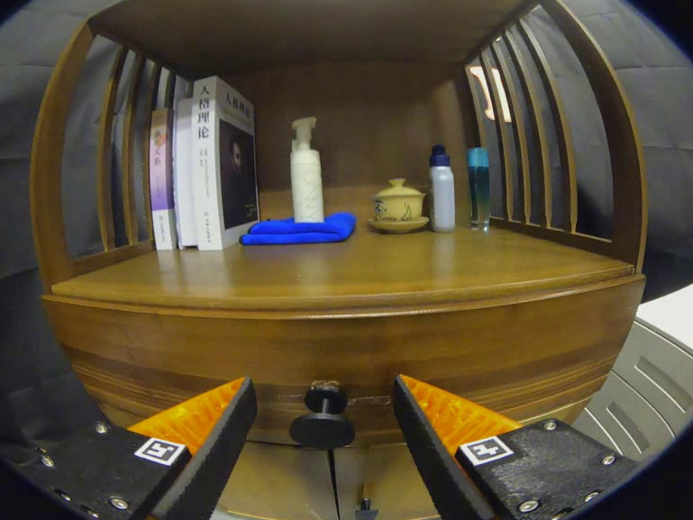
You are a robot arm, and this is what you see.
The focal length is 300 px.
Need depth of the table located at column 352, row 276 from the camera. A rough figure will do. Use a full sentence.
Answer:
The range from the camera to the table located at column 352, row 276 is 0.21 metres.
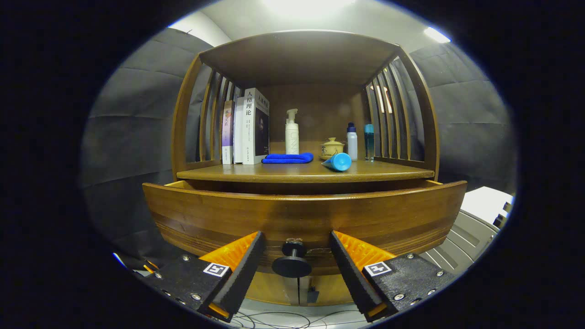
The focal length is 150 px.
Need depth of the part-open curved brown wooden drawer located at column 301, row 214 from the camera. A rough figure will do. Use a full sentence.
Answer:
The range from the camera to the part-open curved brown wooden drawer located at column 301, row 214 is 0.14 metres.
